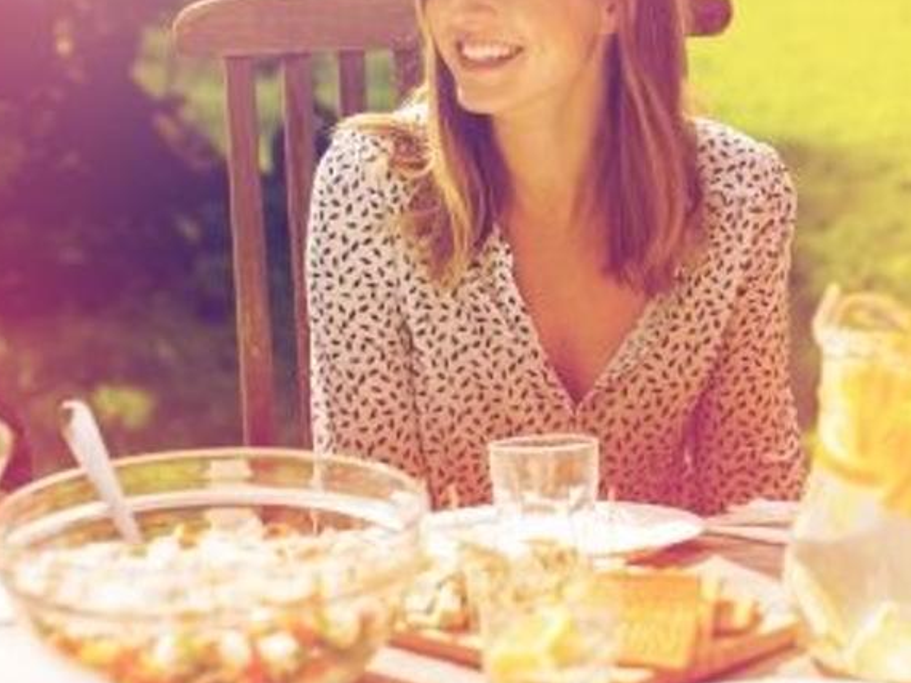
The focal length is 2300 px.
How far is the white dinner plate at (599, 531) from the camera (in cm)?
242.0
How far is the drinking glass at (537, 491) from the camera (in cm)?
230.3
